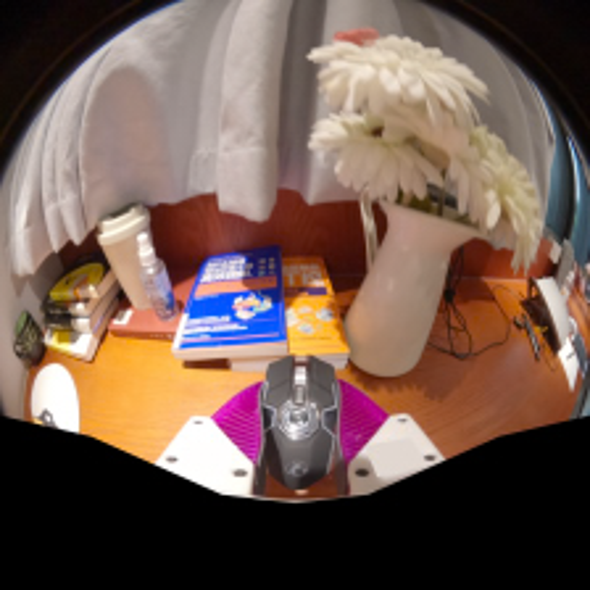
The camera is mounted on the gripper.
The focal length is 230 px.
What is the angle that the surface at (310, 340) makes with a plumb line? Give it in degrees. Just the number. 89
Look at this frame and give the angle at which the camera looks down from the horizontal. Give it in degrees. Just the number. 41
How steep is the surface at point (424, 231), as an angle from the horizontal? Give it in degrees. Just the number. 63
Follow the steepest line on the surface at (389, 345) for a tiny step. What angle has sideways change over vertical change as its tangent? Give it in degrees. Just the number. 12
